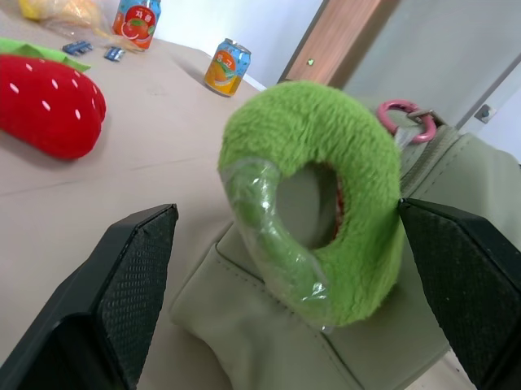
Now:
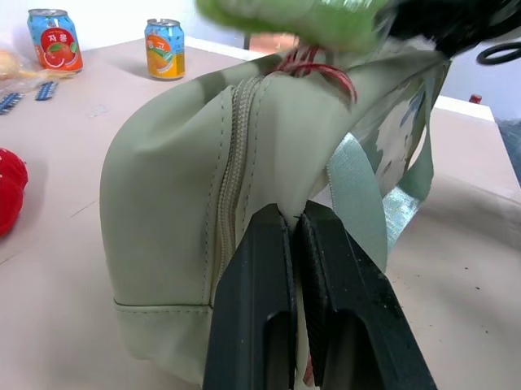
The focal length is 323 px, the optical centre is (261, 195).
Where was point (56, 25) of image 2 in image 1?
[147, 6]
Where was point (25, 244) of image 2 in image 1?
[87, 176]
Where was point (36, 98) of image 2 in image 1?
[104, 56]
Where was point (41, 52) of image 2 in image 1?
[121, 20]
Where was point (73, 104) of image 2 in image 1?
[136, 75]
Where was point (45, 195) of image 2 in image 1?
[108, 141]
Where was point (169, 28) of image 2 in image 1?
[242, 52]
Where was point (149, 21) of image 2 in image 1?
[226, 39]
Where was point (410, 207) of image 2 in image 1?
hidden
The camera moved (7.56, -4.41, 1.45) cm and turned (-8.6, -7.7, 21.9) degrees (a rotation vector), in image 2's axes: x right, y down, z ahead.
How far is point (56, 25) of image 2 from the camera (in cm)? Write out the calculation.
Same point in image 1: (147, 6)
Lens distortion: small
Corrected for the turn = (147, 6) rotated by (8.6, 7.7, -21.9) degrees = (112, 1)
Parallax in x = 112 - 56 = 56 px
Pixels from centre = 112 - 261 = -149 px
Depth = (focal length × move right - pixels from centre × move ahead) / parallax = (323 × 7.56 - (-149) × 1.45) / 56 = (2441.88 - (-216.05)) / 56 = 2657.93 / 56 = 47.5 cm
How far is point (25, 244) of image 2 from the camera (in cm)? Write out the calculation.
Same point in image 1: (87, 176)
Lens distortion: small
Corrected for the turn = (87, 176) rotated by (8.6, 7.7, -21.9) degrees = (134, 186)
Parallax in x = 134 - 25 = 109 px
Pixels from centre = 134 - 261 = -127 px
Depth = (focal length × move right - pixels from centre × move ahead) / parallax = (323 × 7.56 - (-127) × 1.45) / 109 = (2441.88 - (-184.15)) / 109 = 2626.03 / 109 = 24.1 cm
